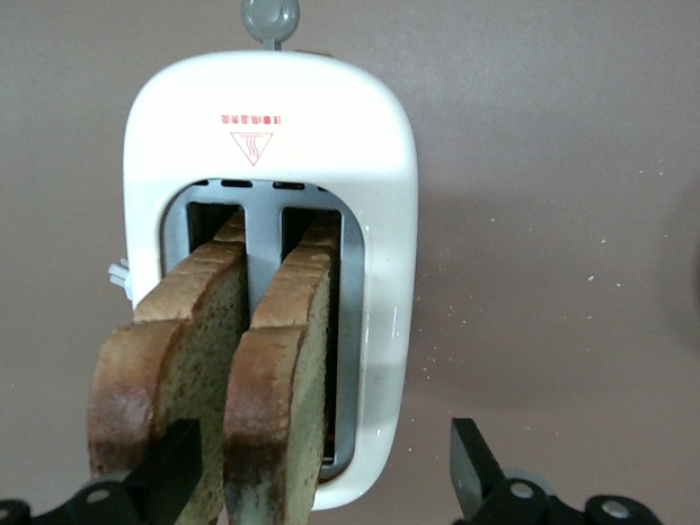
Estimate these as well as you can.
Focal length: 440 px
The range offset of the spot at pixel [78, 386] beyond the spot at pixel [381, 406] is 21 cm.
The Euclidean distance from the spot at pixel [381, 406] to the spot at pixel [309, 171] measures 11 cm.
A string stretched from the spot at pixel [126, 470] to the spot at pixel [535, 88] would measure 32 cm.
